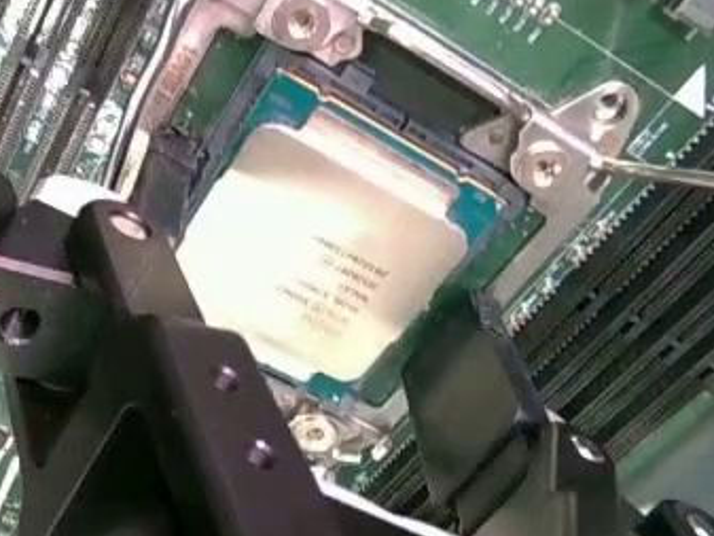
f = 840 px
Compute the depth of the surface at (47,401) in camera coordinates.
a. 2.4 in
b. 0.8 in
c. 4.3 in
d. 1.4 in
c

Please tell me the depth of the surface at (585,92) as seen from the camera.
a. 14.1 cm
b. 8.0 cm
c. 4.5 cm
a

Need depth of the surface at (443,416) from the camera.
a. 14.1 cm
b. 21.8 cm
a

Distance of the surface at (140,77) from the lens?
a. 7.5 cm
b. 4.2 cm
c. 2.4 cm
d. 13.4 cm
d

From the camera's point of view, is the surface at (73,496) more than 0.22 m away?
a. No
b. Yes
a

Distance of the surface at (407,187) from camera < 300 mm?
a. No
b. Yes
b

